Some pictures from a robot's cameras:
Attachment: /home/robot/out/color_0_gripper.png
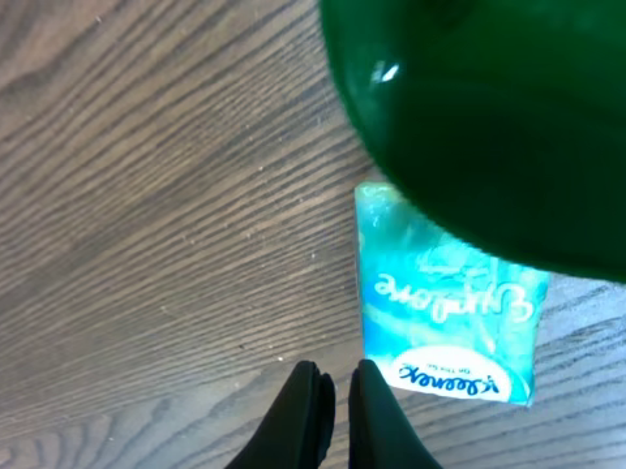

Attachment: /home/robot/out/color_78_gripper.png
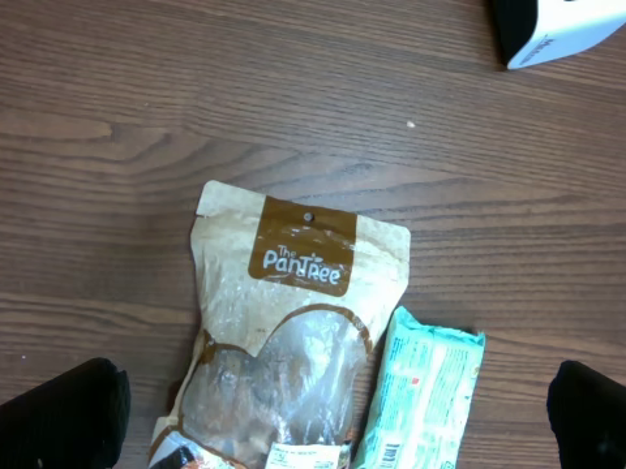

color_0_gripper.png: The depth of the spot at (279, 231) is 16 centimeters.
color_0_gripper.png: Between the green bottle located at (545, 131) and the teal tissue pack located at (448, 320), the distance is 6 centimeters.
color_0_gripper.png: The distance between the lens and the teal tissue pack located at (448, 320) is 12 centimeters.
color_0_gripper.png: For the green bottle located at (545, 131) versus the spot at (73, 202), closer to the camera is the green bottle located at (545, 131).
